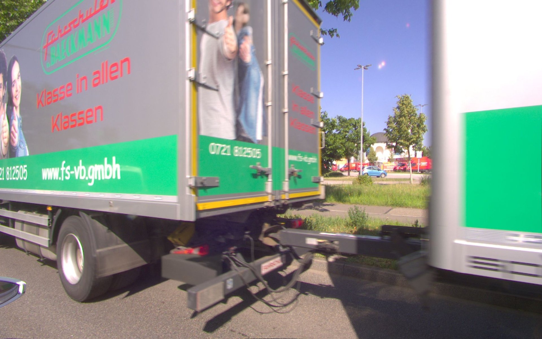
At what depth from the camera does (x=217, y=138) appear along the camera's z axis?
2176 millimetres

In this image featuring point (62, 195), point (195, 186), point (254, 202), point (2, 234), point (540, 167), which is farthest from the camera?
point (2, 234)

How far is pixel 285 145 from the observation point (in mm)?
3111

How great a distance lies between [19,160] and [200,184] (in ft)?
13.1

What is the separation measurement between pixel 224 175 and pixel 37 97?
11.5 feet

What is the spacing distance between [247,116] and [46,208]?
13.6ft

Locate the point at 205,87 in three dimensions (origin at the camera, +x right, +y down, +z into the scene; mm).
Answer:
(-503, -646, 2135)

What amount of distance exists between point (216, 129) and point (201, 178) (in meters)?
0.41

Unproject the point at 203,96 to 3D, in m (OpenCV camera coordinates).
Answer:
(-0.48, -0.53, 1.94)

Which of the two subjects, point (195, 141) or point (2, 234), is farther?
point (2, 234)

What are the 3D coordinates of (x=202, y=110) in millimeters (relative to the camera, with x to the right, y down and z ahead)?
(-472, -426, 1910)

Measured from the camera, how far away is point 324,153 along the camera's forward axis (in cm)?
390

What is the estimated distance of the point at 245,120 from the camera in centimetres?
252

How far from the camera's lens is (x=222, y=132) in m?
2.28

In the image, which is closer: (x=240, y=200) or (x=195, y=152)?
(x=195, y=152)

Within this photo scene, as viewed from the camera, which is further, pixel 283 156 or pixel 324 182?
pixel 324 182

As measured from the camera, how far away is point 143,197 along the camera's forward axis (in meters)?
2.44

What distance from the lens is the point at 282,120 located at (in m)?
3.02

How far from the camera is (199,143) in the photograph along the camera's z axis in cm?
199

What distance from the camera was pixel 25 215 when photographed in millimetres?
4229

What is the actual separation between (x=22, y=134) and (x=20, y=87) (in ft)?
2.35

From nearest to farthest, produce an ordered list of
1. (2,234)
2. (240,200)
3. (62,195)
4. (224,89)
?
(224,89), (240,200), (62,195), (2,234)

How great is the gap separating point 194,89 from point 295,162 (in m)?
1.50
